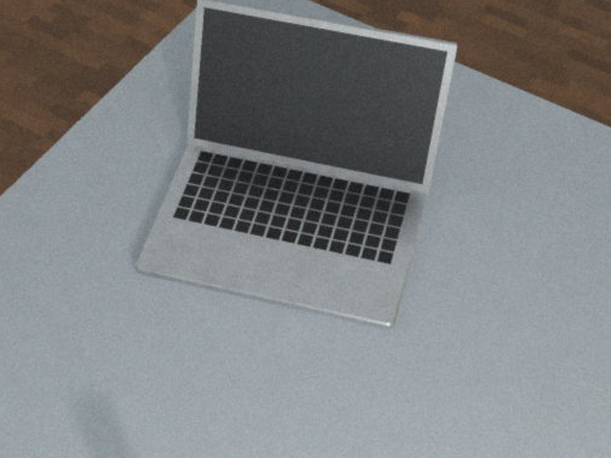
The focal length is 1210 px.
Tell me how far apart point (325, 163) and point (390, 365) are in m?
0.285

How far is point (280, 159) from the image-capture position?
1492 millimetres

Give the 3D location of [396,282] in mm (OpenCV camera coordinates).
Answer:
(103, 61, 1381)

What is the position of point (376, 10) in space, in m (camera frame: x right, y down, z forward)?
(0.160, -0.498, 2.798)

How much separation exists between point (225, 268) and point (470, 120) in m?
0.394

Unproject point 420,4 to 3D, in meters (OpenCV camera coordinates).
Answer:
(0.262, -0.514, 2.814)

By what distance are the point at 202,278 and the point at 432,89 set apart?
1.119 feet

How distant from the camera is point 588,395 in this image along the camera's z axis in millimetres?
1307

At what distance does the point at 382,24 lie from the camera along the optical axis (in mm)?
2767

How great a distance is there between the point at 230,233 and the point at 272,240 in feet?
0.165

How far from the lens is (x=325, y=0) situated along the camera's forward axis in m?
2.816

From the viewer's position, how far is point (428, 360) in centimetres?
133.0

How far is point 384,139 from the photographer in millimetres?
1449

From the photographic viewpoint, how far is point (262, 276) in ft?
4.533

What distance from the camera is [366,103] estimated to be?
143.4 centimetres

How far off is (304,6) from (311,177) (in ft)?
1.079

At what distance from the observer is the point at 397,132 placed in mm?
1441

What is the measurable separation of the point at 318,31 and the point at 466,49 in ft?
4.485
